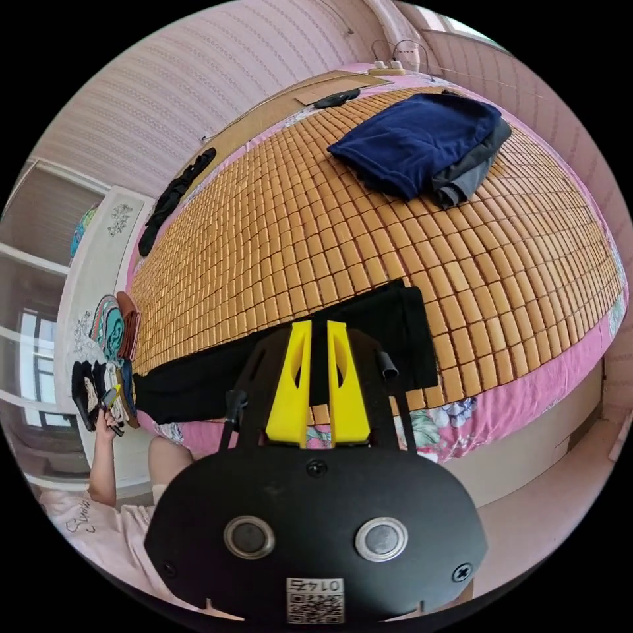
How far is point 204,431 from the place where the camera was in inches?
12.38

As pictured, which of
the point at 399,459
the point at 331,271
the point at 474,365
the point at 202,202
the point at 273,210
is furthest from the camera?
the point at 202,202

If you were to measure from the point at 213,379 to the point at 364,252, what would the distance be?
333 millimetres

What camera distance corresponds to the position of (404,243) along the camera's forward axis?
208 millimetres

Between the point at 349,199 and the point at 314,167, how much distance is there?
0.451 feet

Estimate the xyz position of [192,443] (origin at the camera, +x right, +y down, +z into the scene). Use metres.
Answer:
(-0.312, 0.298, 0.338)

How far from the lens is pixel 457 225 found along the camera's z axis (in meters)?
0.18

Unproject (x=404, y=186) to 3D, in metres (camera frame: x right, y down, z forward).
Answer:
(0.114, -0.180, 0.189)

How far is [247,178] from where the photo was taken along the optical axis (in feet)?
1.29

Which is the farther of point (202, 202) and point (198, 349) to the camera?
point (202, 202)

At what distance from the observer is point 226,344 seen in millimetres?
308

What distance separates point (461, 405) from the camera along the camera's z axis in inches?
6.26

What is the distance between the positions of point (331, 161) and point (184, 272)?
0.47 m

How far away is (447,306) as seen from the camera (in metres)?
0.18

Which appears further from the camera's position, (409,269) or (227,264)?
(227,264)

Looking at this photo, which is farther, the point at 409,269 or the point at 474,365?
the point at 409,269

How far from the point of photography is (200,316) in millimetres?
363

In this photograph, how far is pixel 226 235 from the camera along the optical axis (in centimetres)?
37.3

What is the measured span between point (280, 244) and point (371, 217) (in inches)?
6.02

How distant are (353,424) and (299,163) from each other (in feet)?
1.54

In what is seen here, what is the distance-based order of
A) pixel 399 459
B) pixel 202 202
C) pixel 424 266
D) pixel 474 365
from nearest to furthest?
pixel 399 459, pixel 474 365, pixel 424 266, pixel 202 202

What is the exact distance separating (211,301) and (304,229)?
0.24 m

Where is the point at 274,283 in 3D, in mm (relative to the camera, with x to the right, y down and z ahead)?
(-67, -62, 279)
